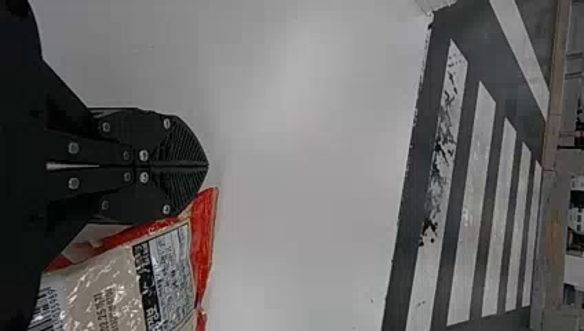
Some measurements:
Determine whether the spot at pixel <507, 236> is located at a distance greater than 2 m from the camera. Answer: Yes
nearer the camera? the spot at pixel <196, 167> or the spot at pixel <405, 235> Answer: spot at pixel <196, 167>
How much distance separates the camera from the spot at pixel <480, 80> in metres? Answer: 2.83
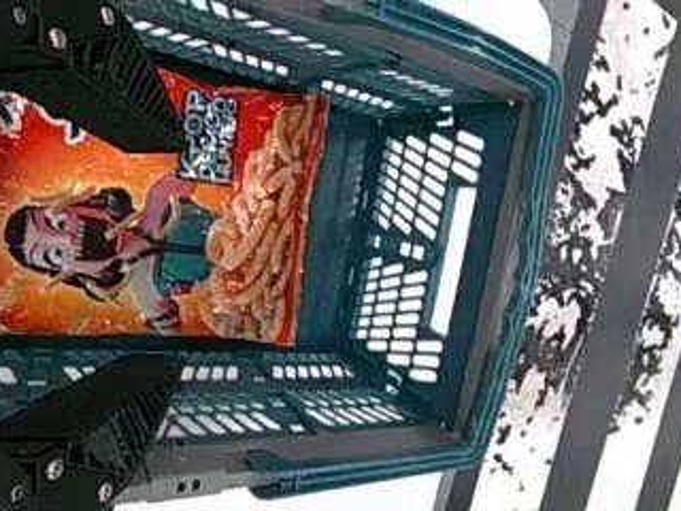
Determine whether the teal crate located at <518, 265> is located at a distance greater than 0.1 m from the camera. Answer: Yes
nearer the camera? the orange-red snack bag located at <137, 228> or the spot at pixel <673, 67> Answer: orange-red snack bag located at <137, 228>
How much distance separates the camera from the spot at pixel <303, 322> in metres? Answer: 0.35
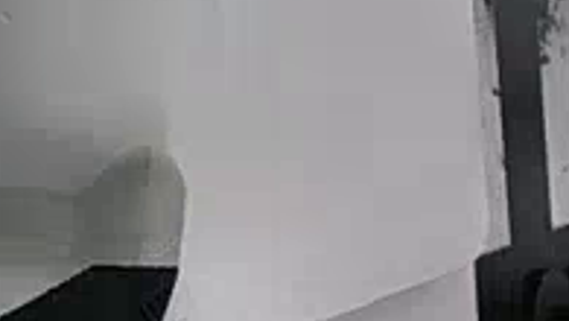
Determine whether the pale scanner located at <129, 211> is located at a distance greater than 0.2 m from the camera. Answer: Yes
nearer the camera? the spot at pixel <538, 272> or the spot at pixel <430, 217> Answer: spot at pixel <430, 217>
How much distance separates the camera from the spot at pixel <307, 115> in metres? Answer: 0.40
